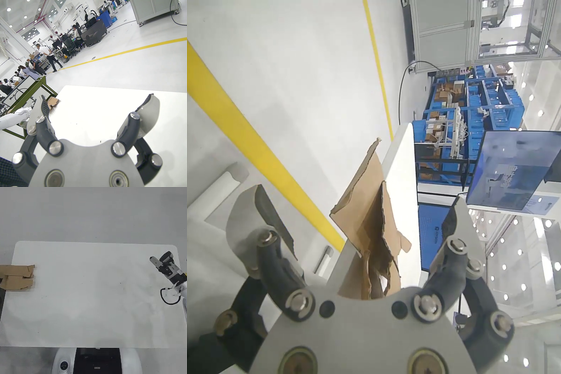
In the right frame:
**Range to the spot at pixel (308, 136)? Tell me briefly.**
The spot at pixel (308, 136) is at a depth of 0.856 metres.

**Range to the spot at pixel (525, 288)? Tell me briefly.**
The spot at pixel (525, 288) is at a depth of 4.779 metres.

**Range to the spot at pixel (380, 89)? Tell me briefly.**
The spot at pixel (380, 89) is at a depth of 1.681 metres.

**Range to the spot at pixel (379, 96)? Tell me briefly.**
The spot at pixel (379, 96) is at a depth of 1.696 metres.

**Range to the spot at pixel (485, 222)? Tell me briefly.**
The spot at pixel (485, 222) is at a depth of 5.721 metres.

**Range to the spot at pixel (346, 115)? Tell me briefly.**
The spot at pixel (346, 115) is at a depth of 1.178 metres.

